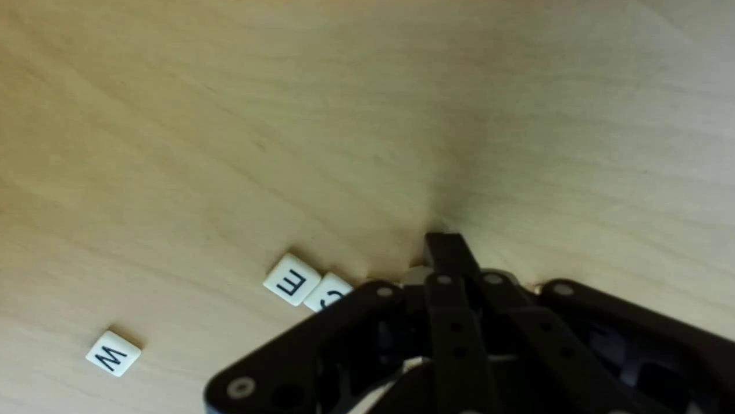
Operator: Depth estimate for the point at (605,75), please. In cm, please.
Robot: About 14.5 centimeters
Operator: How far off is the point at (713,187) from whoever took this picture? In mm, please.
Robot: About 160 millimeters
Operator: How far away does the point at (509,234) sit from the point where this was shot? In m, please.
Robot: About 0.171 meters
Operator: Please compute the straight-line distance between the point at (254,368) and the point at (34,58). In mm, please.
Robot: About 139 millimeters
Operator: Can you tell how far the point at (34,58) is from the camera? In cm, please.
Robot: About 14.9 centimeters
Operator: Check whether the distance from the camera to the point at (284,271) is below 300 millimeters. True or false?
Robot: True
